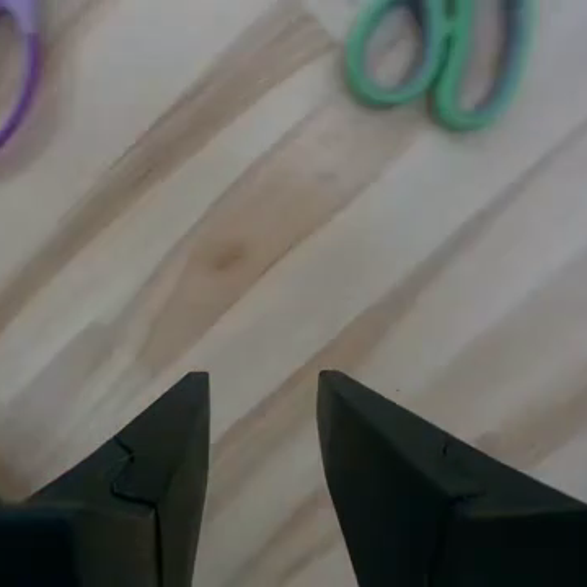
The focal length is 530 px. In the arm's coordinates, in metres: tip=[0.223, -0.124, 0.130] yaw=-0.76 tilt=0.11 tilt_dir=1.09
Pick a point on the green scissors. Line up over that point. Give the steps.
Green scissors: at (439, 66)
Going straight down, the gripper lands at: (250, 264)
Offset right in the image: about 0.079 m
Offset up in the image: about 0.086 m
Image right, in the arm's axes = (cos(yaw), sin(yaw)) = (cos(-0.76), sin(-0.76)) = (0.725, -0.689)
Image up, in the arm's axes = (-sin(yaw), cos(yaw)) = (0.689, 0.725)
Move = offset right * image right + offset up * image up = 0.079 * (0.725, -0.689) + 0.086 * (0.689, 0.725) = (0.117, 0.008) m
Target = tip + move = (0.223, -0.124) + (0.117, 0.008) = (0.340, -0.116) m
Length of the move = sqrt(0.117^2 + 0.008^2) = 0.117 m
Already lined up (within 0.02 m)? 0.117 >= 0.02, so no
